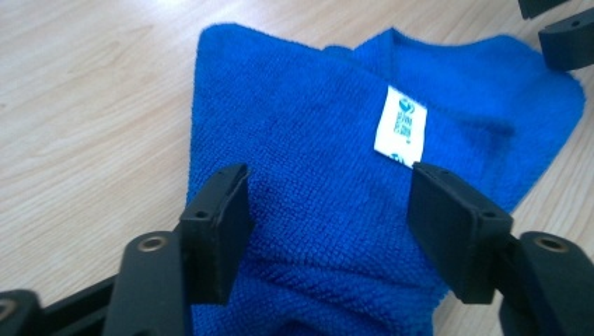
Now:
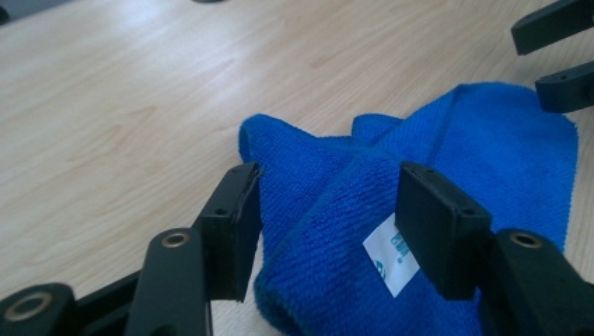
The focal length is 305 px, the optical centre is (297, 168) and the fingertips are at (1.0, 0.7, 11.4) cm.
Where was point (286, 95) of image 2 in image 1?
[283, 13]
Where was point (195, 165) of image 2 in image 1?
[188, 76]
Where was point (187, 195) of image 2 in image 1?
[178, 101]
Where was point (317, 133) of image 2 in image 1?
[311, 47]
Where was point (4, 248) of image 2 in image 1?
[12, 143]
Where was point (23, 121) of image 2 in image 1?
[28, 38]
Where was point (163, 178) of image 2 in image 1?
[156, 87]
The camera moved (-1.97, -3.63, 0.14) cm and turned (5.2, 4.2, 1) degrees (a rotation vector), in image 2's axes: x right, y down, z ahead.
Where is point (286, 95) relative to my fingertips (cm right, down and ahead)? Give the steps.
Same point in image 1: (283, 13)
Lens distortion: small
With the camera's turn undone = (283, 13) rotated by (-5.2, -4.2, -1) degrees = (259, 46)
Parallax in y = 46 - 95 = -49 px
Pixels from centre = 46 - 168 = -122 px
Depth = (focal length * move down - pixels from centre * move ahead) / parallax = (305 * (-3.63) - (-122) * 0.14) / (-49) = (-1107.15 - (-17.08)) / (-49) = -1090.07 / (-49) = 22.2 cm
Right of the camera = (x - centre x) * depth / focal length = (286 - 297) * 22.2 / 305 = -0.8 cm
Down from the camera = (y - centre y) * depth / focal length = (95 - 168) * 22.2 / 305 = -5.3 cm
From the fingertips = (right, down, depth) - fingertips = (-0.8, -5.3, 22.2) - (1.0, 0.7, 11.4) = (-1.8, -6.0, 10.8) cm
Between the fingers? no
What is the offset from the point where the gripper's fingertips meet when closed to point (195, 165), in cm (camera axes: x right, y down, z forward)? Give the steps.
Same point in image 1: (188, 76)
Lens distortion: small
With the camera's turn undone = (188, 76) rotated by (-5.2, -4.2, -1) degrees = (164, 105)
Parallax in y = 105 - 165 = -60 px
Pixels from centre = 105 - 168 = -63 px
Depth = (focal length * move down - pixels from centre * move ahead) / parallax = (305 * (-3.63) - (-63) * 0.14) / (-60) = (-1107.15 - (-8.82)) / (-60) = -1098.33 / (-60) = 18.3 cm
Right of the camera = (x - centre x) * depth / focal length = (195 - 297) * 18.3 / 305 = -6.1 cm
Down from the camera = (y - centre y) * depth / focal length = (165 - 168) * 18.3 / 305 = -0.2 cm
From the fingertips = (right, down, depth) - fingertips = (-6.1, -0.2, 18.3) - (1.0, 0.7, 11.4) = (-7.1, -0.9, 6.9) cm
Between the fingers? no
